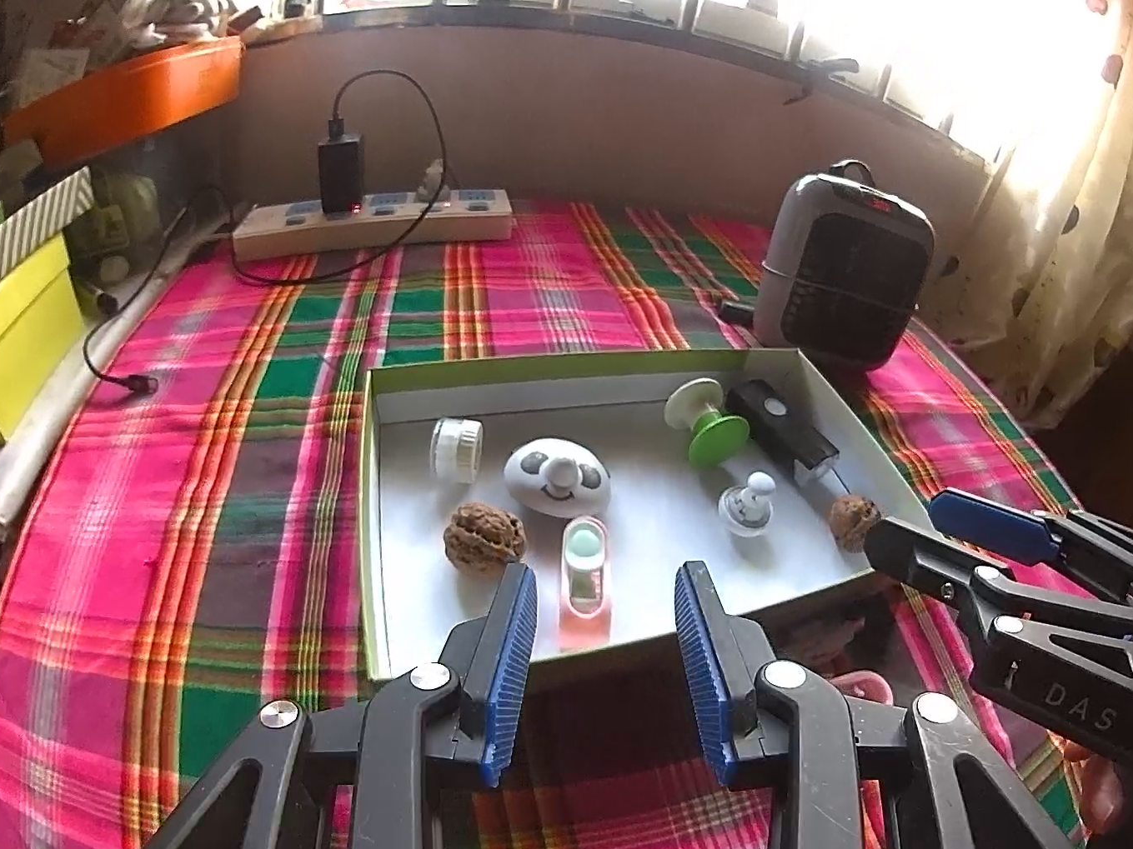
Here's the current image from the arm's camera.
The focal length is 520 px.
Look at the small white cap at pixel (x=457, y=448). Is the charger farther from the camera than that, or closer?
Farther
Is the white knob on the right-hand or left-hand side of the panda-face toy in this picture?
Right
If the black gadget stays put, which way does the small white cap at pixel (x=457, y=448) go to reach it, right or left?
Right
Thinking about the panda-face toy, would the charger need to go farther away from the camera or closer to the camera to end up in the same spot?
Closer
